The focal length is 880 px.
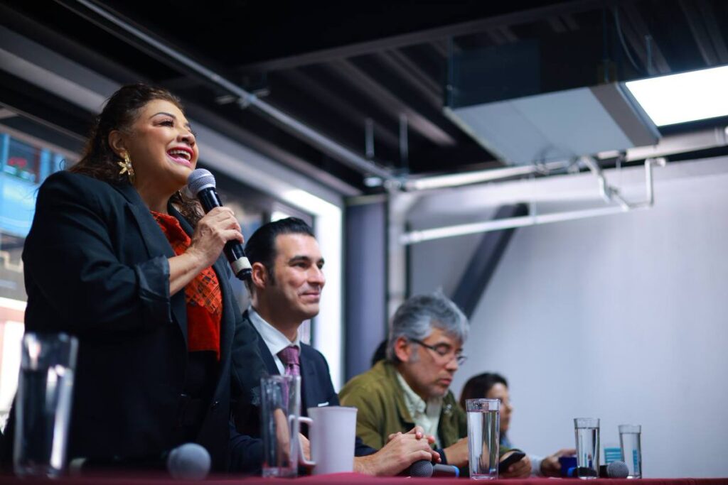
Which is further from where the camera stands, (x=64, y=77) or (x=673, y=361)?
(x=673, y=361)

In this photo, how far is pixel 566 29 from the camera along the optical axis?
14.3ft

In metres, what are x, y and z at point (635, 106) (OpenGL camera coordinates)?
(1.18, 0.59, -3.81)

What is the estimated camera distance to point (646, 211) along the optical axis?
16.8 ft

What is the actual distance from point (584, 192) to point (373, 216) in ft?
4.43

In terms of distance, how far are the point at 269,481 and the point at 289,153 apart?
14.1 ft

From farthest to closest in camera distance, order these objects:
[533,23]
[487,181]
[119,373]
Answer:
1. [487,181]
2. [533,23]
3. [119,373]

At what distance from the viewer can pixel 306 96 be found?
505cm

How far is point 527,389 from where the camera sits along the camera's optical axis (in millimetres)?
5277

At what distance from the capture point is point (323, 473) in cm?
140

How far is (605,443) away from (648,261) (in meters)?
1.08

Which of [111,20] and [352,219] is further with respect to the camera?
[352,219]

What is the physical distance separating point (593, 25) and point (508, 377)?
238cm

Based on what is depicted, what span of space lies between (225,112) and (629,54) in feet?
7.17

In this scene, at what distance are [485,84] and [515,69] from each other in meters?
0.15

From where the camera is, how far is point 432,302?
3379mm

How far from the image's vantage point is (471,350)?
18.0 feet

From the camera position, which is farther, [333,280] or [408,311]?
[333,280]

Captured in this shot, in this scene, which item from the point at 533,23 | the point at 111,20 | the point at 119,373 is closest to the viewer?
the point at 119,373

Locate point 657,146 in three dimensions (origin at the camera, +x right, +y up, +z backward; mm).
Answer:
(1685, 551, -5039)

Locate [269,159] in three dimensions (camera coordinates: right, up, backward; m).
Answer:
(-0.54, 0.48, -5.04)

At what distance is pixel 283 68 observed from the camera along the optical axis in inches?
165

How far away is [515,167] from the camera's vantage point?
5305mm
